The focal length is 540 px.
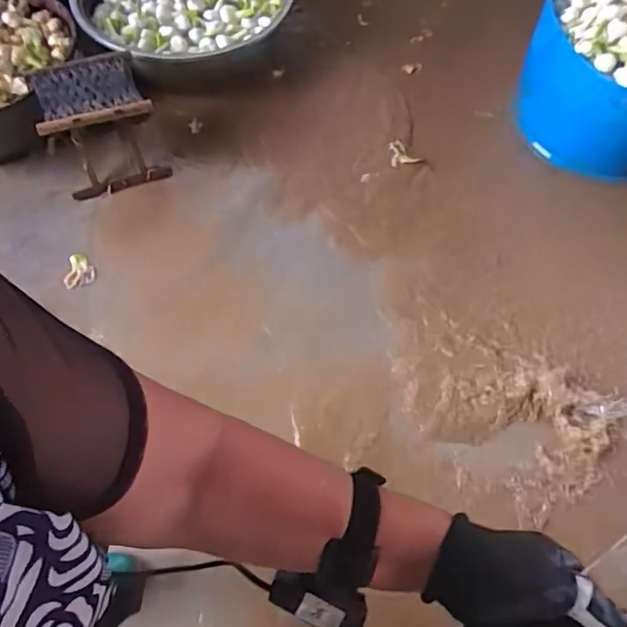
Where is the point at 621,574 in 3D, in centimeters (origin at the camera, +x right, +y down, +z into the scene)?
(22.1, 18.8, 38.7)

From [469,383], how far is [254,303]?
577 mm

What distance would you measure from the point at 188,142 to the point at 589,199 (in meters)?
1.189

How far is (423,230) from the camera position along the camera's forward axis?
4.775 feet

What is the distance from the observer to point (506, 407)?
4.186 feet

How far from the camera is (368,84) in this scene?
1665 mm

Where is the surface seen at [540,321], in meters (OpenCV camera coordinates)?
(0.580, 0.021, 1.373)

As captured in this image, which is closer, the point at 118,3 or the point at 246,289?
the point at 246,289

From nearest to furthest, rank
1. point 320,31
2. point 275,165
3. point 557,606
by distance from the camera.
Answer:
point 557,606
point 275,165
point 320,31

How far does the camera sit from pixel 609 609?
0.355m

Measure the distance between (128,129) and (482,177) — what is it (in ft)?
3.432

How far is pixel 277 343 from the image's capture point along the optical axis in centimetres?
136.3

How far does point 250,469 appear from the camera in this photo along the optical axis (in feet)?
1.118

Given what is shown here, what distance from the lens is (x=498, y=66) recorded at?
1.663 m

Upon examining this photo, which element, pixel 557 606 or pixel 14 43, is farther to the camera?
pixel 14 43

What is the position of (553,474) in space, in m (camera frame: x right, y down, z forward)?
(0.532, 0.357, 1.196)

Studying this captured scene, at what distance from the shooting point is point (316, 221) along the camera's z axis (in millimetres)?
1483

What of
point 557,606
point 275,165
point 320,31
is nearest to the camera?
point 557,606

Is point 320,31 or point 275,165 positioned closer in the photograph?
point 275,165

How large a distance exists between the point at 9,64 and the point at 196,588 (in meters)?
1.490

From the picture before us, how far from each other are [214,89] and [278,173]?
341 mm

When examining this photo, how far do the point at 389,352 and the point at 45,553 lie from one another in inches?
44.89

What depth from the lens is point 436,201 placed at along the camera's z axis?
1499mm
